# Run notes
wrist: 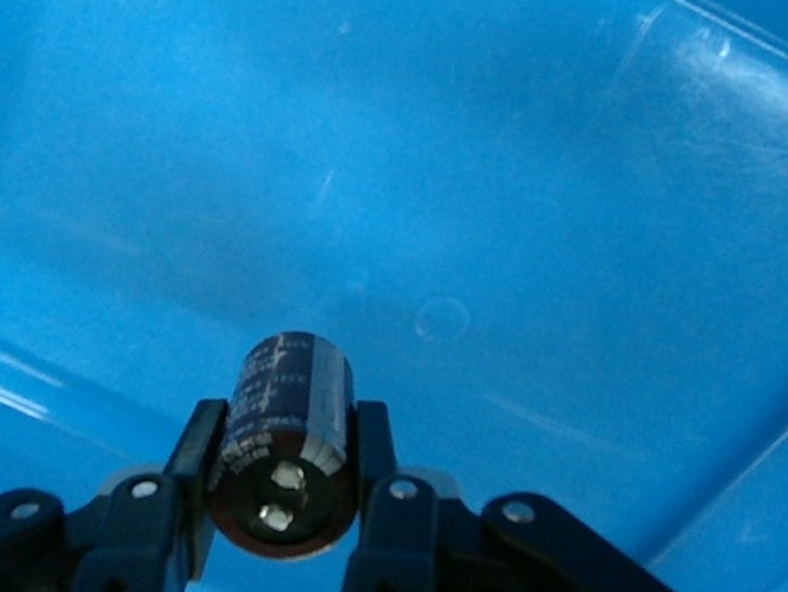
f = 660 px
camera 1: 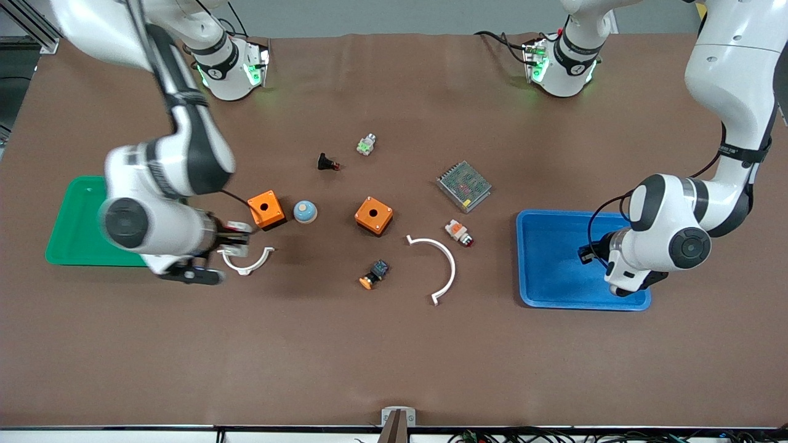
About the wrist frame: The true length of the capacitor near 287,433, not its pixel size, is 5 cm.
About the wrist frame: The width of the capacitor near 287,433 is 3 cm.
